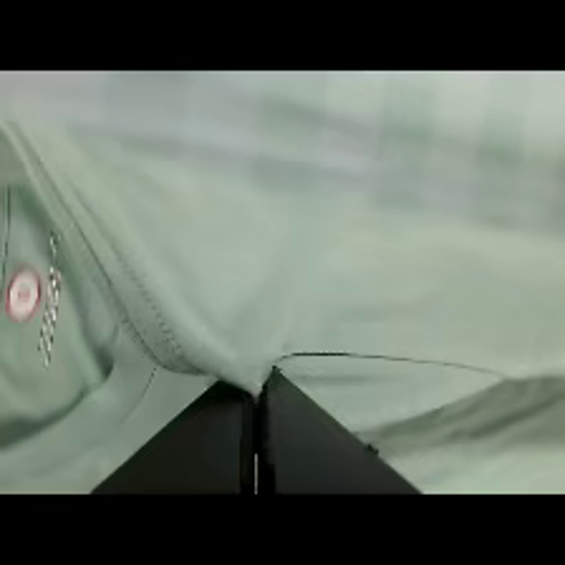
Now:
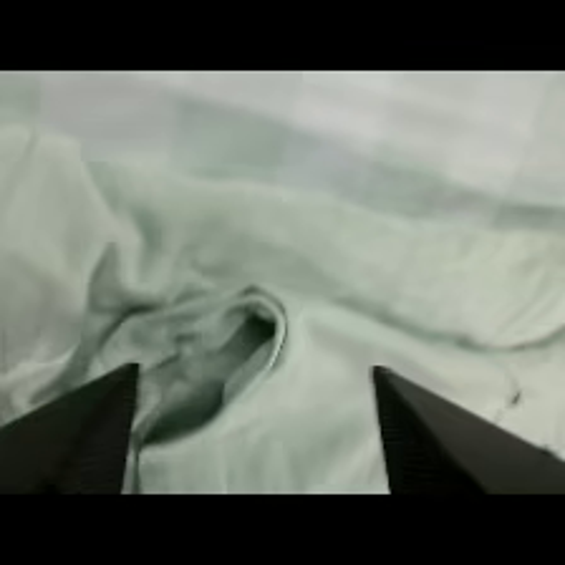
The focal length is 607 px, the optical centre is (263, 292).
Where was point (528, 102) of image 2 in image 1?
[365, 171]
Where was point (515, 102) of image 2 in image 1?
[354, 171]
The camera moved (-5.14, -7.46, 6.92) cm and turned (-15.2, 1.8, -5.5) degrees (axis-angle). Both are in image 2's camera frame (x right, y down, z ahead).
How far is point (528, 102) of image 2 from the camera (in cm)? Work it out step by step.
Same point in image 1: (365, 171)
Lens distortion: small
Corrected for the turn = (365, 171) rotated by (15.2, -1.8, 5.5) degrees = (374, 2)
Parallax in x = 374 - 528 = -154 px
Pixels from centre = 374 - 263 = 111 px
Depth = (focal length * move right - pixels from centre * move ahead) / parallax = (607 * (-5.14) - 111 * 6.92) / (-154) = (-3119.98 - 768.12) / (-154) = -3888.1 / (-154) = 25.2 cm
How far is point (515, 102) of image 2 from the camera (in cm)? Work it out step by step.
Same point in image 1: (354, 171)
Lens distortion: small
Corrected for the turn = (354, 171) rotated by (15.2, -1.8, 5.5) degrees = (362, 1)
Parallax in x = 362 - 515 = -153 px
Pixels from centre = 362 - 263 = 99 px
Depth = (focal length * move right - pixels from centre * move ahead) / parallax = (607 * (-5.14) - 99 * 6.92) / (-153) = (-3119.98 - 685.08) / (-153) = -3805.06 / (-153) = 24.9 cm
